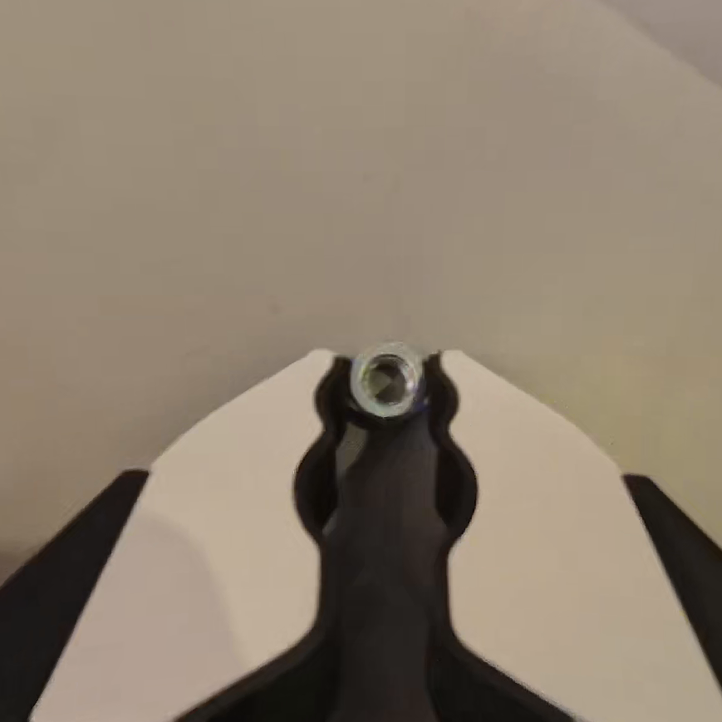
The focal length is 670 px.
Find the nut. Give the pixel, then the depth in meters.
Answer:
(384,384), 0.145 meters

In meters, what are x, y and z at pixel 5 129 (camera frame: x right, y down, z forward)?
(-0.080, -0.052, 0.160)

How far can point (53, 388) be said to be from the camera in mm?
145

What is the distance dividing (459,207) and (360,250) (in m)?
0.026

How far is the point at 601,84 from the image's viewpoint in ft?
0.549

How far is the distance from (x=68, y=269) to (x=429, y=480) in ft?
0.301

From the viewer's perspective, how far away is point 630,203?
160 mm

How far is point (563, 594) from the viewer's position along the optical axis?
7.3cm

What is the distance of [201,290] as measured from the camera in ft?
0.497

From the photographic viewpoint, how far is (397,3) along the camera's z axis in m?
0.171

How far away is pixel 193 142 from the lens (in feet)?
0.526

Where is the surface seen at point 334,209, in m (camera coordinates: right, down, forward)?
(-0.006, -0.034, 0.157)

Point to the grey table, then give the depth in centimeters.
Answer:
(24, 130), 16.0 centimeters

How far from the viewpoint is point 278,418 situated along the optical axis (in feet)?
0.347
